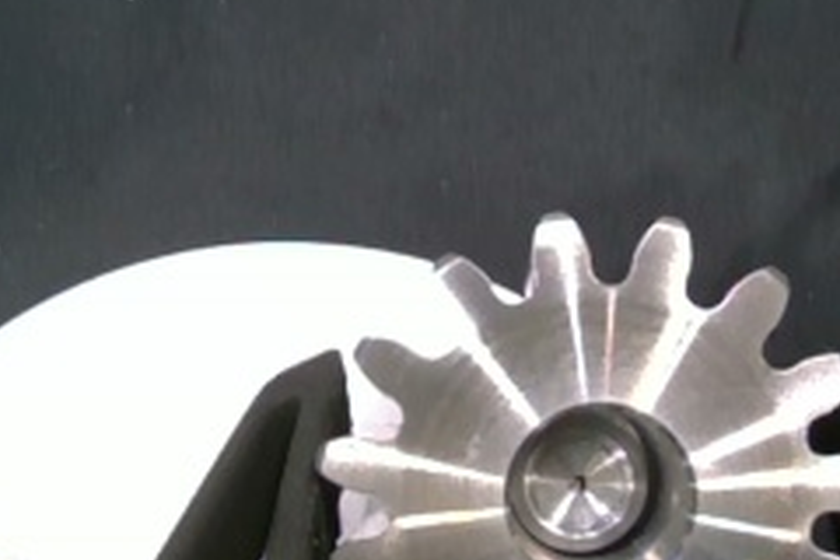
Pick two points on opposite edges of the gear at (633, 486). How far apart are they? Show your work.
Real span ≈ 3.9 cm
Edges: (387, 525), (836, 455)
Span in pixels = √((836 - 387)² + (525 - 455)²) = 454 px
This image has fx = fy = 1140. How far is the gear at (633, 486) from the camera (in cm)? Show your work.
Distance from the camera = focal length · real span / span in pixels = 1140 · 3.9 / 454 = 9.8 cm
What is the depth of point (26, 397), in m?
0.14
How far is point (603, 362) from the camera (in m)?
0.10
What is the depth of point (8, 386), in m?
0.14
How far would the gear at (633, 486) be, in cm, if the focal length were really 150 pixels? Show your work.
Distance from the camera = focal length · real span / span in pixels = 150 · 3.9 / 454 = 1.3 cm
